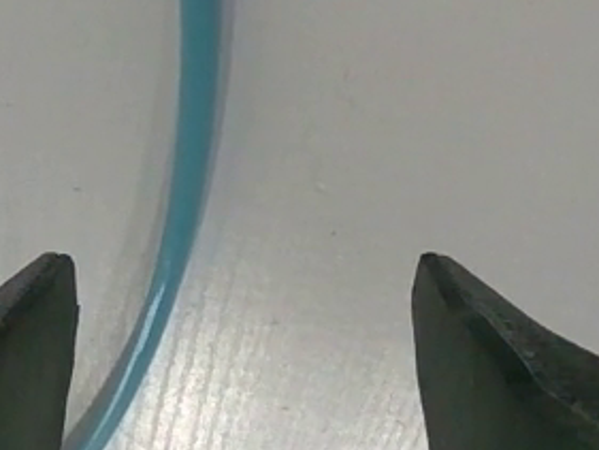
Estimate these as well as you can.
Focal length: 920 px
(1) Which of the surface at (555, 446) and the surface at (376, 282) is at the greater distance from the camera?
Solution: Of the two, the surface at (555, 446) and the surface at (376, 282), the farther is the surface at (376, 282).
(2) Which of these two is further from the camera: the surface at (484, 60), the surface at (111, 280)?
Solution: Looking at the surface at (484, 60) and the surface at (111, 280), the one further back is the surface at (111, 280).
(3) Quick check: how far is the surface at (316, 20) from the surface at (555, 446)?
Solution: The surface at (316, 20) and the surface at (555, 446) sit about 11.9 centimetres from each other.
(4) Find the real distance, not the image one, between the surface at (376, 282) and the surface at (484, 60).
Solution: A string stretched from the surface at (376, 282) to the surface at (484, 60) would measure 5.9 centimetres.
